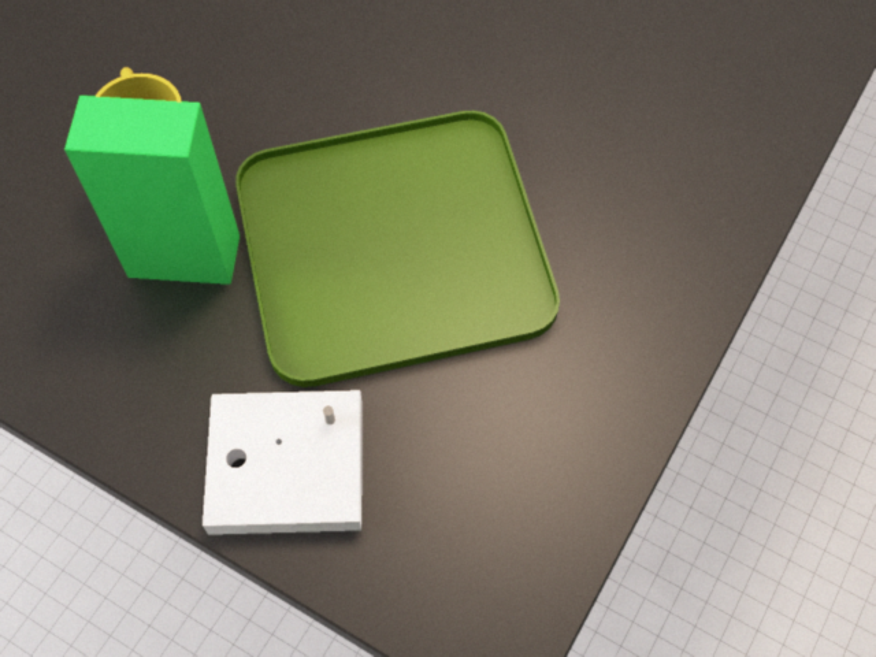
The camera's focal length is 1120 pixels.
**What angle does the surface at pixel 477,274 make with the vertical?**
90°

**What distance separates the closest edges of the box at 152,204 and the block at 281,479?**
109 mm

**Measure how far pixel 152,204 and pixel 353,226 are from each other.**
187 mm

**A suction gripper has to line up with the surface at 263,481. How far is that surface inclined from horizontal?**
0°

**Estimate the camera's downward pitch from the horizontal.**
63°

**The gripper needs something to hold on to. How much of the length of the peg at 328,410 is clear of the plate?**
19 mm

